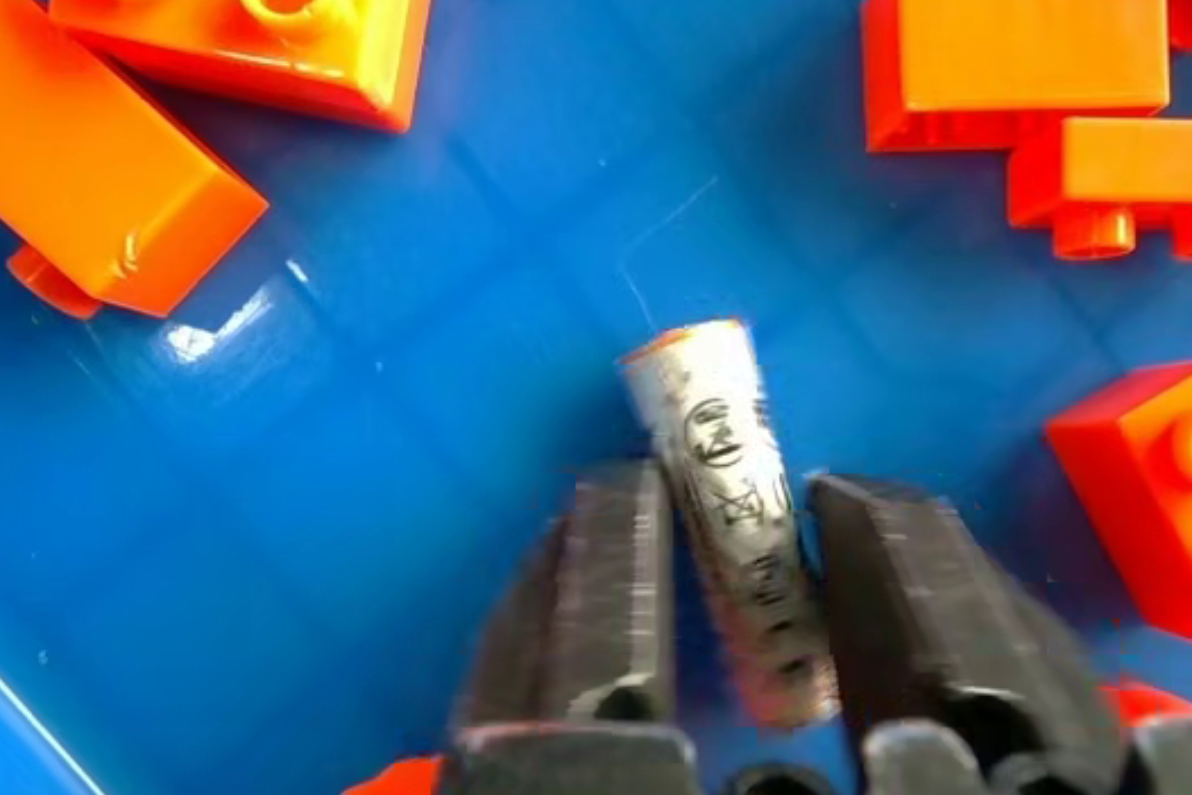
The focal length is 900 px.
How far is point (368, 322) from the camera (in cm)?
10.9
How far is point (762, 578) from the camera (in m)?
0.101
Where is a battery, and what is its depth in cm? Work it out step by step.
Location: (730, 508)
Edge pixels: (679, 329), (788, 727)
Size in pixels = sqrt((788 - 679)^2 + (727 - 329)^2) = 413 px
Physical size ≈ 4.8 cm
Distance = focal length * physical size / size in pixels = 900 * 4.8 / 413 = 10.5 cm
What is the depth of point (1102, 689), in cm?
6.8
